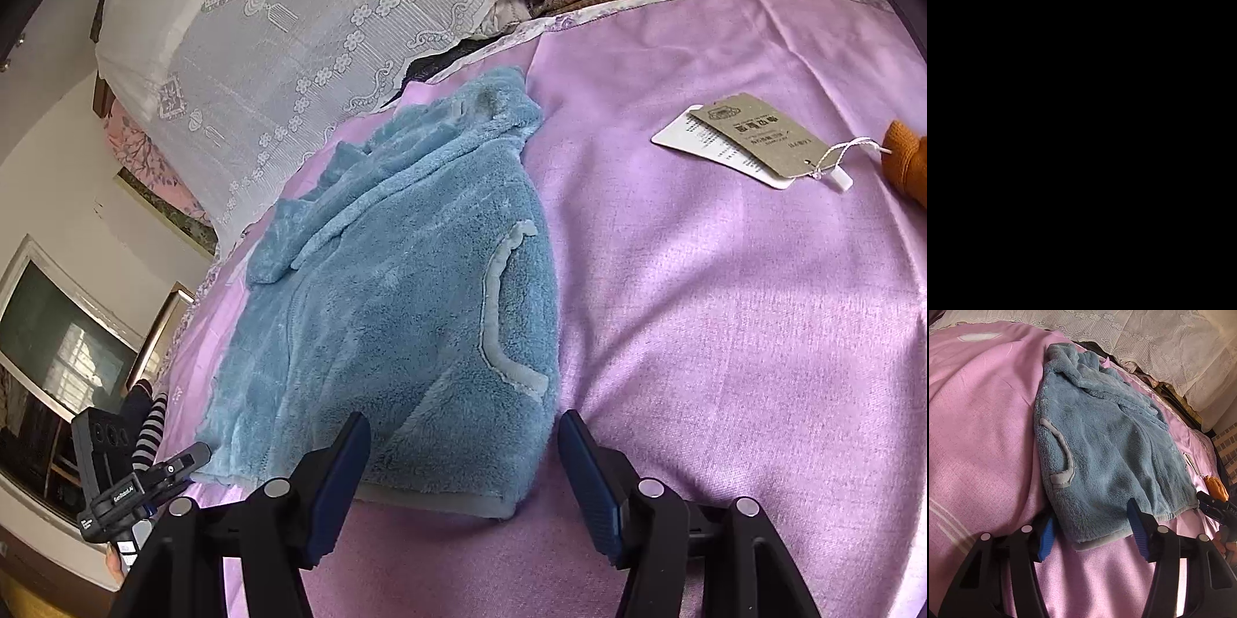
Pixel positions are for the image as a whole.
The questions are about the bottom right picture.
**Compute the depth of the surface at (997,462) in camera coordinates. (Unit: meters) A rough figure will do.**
Roughly 0.10 m.

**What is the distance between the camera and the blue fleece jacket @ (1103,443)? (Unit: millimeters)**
It's about 168 mm away.

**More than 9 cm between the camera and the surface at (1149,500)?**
Yes

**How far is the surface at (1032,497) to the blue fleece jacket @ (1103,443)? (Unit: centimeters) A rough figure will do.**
About 10 cm apart.

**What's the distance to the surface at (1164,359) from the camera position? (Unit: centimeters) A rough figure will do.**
49 cm.

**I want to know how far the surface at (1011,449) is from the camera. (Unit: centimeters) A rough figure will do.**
Roughly 11 cm from the viewpoint.

